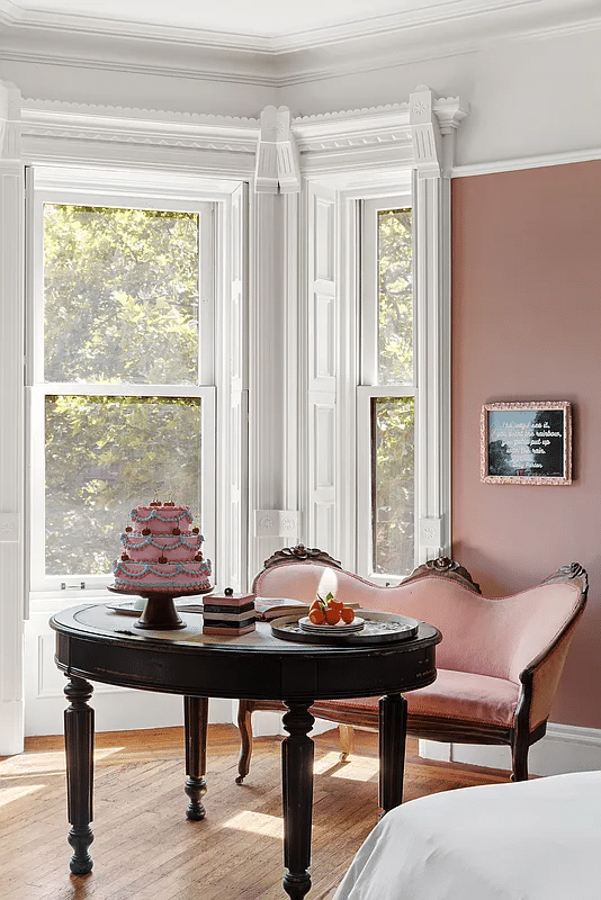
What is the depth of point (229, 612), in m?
3.48
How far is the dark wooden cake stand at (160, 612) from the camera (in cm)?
351.8
